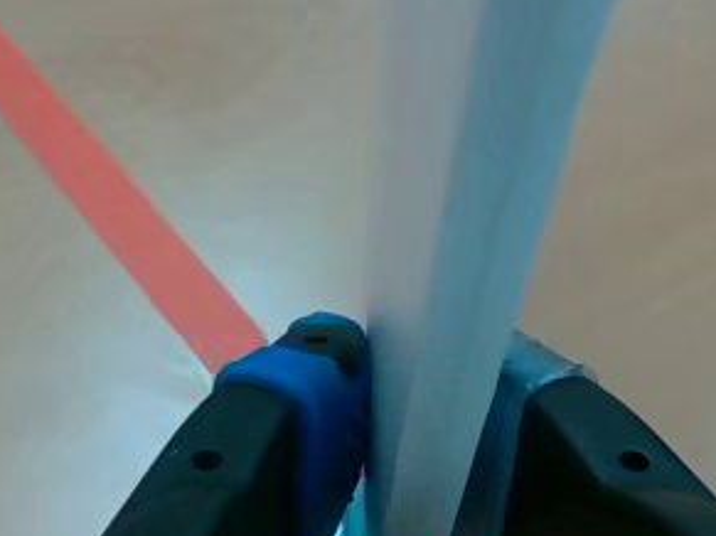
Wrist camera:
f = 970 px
Question: the camera and point (x=212, y=84) less than 30 inches apart?
Answer: yes

Question: the camera and point (x=559, y=409) less than 5 inches apart?
Answer: yes

Question: the camera and point (x=453, y=237) less than 2 inches apart?
Answer: no

